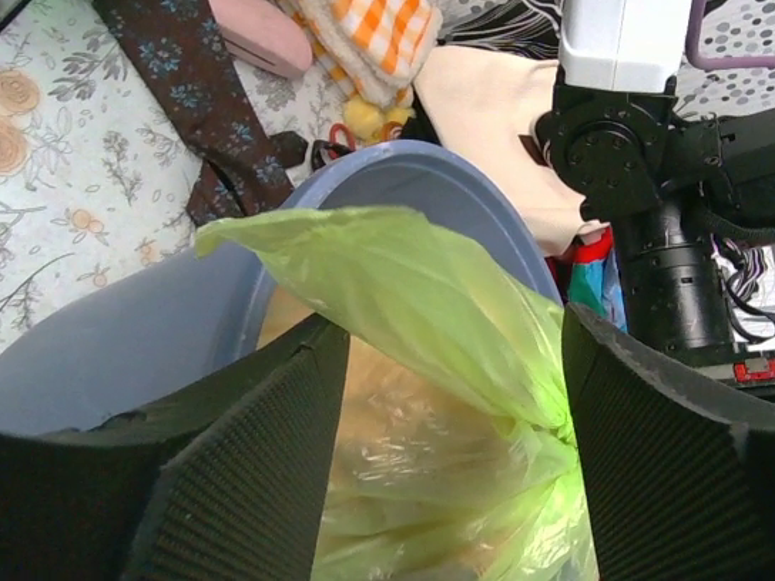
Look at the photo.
the pink case seen at (261, 36) is the destination; in depth from the camera, the trash bag seen at (458, 480) goes farther
Vertical direction in the photo, the pink case seen at (261, 36) to the trash bag seen at (458, 480): down.
To place the trash bag seen at (458, 480) at the pink case seen at (261, 36), the robot would have to move it horizontally to the left in the image.
